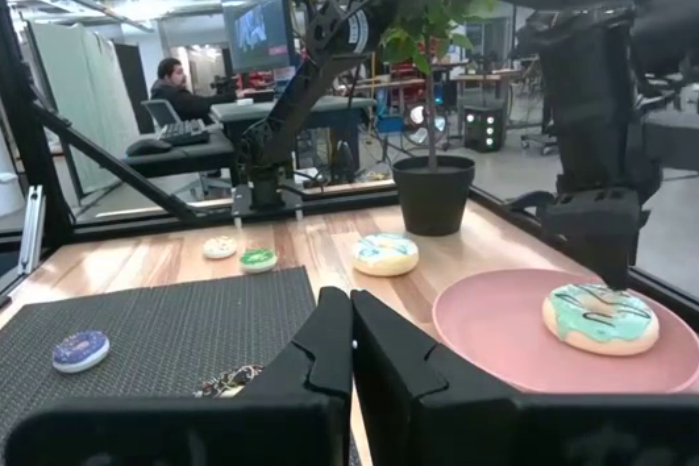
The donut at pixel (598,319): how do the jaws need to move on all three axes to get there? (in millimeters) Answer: The gripper-frame move from the fingertips to the donut at pixel (598,319) is 222 mm to the right, 130 mm down and 199 mm forward.
